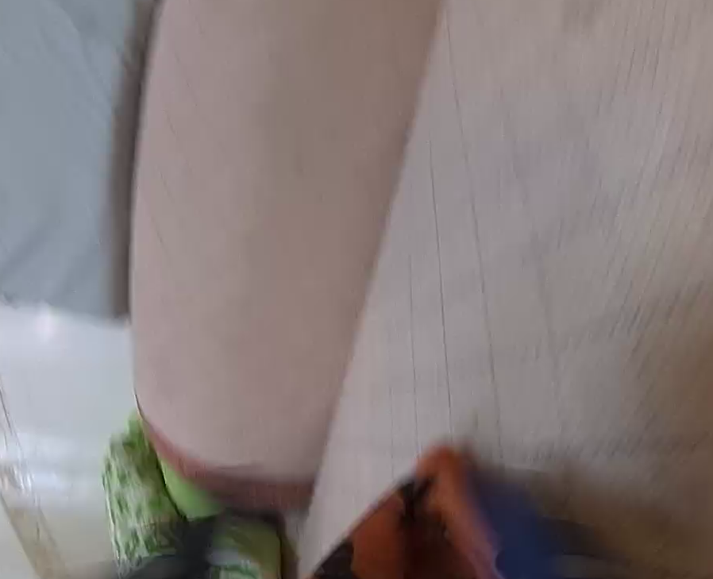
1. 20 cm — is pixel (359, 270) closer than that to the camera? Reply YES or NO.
NO
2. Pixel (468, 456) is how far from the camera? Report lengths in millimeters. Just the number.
198
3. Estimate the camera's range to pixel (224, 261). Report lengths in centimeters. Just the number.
37.2
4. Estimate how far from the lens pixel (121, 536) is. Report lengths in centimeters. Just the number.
51.9
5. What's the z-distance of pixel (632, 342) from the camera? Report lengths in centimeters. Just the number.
12.3
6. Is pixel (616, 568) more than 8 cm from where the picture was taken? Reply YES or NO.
YES
